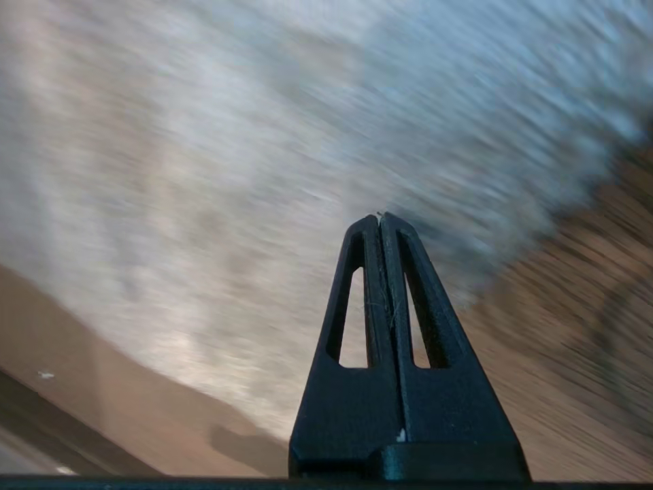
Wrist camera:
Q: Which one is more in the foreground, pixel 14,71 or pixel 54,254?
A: pixel 14,71
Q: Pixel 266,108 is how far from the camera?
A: approximately 0.139 metres
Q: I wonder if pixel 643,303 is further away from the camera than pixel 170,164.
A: no
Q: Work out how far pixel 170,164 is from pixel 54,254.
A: approximately 0.144 metres
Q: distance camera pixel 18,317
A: approximately 0.476 metres
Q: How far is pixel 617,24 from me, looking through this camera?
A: approximately 0.093 metres
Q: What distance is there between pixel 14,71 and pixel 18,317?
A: approximately 0.384 metres
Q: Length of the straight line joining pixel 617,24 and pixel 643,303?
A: approximately 0.089 metres
